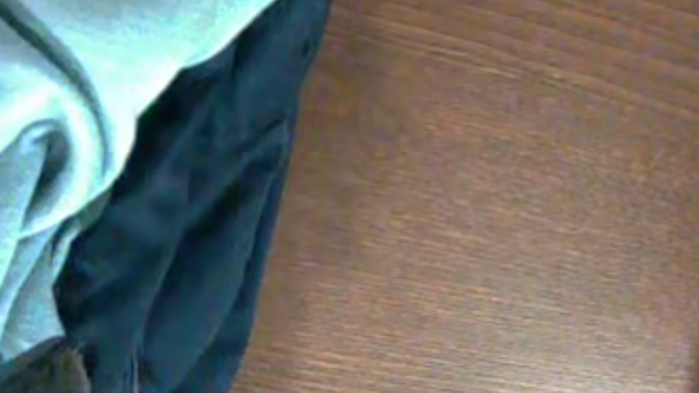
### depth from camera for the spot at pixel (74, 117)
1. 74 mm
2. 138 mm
2.

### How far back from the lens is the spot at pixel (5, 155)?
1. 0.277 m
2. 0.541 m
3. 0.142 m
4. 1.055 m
3.

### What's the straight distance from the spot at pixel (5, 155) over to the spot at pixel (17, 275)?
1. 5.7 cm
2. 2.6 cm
2.

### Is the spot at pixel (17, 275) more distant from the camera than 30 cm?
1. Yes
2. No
2.

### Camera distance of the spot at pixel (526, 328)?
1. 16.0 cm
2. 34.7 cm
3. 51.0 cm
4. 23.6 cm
4.

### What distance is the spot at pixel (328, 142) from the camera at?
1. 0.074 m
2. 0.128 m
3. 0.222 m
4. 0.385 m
3.

